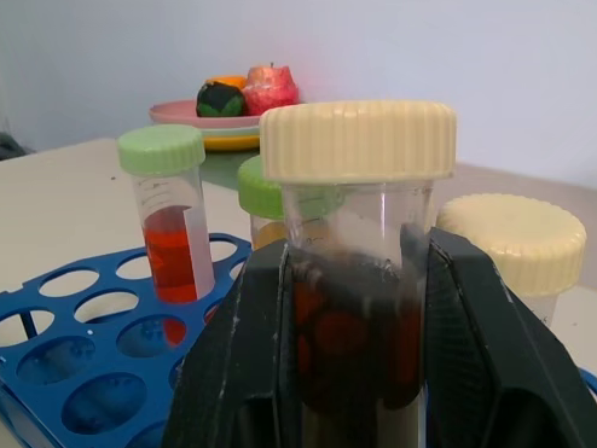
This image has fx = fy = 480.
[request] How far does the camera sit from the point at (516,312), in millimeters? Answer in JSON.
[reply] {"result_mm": 66}
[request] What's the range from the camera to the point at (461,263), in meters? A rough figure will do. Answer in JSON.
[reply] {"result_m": 0.08}
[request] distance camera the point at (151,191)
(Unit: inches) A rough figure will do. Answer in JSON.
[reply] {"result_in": 7}
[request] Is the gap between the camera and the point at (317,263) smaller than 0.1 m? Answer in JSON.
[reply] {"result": true}
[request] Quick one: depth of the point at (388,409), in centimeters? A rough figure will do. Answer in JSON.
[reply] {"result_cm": 8}
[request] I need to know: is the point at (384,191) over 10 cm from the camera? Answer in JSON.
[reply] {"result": false}
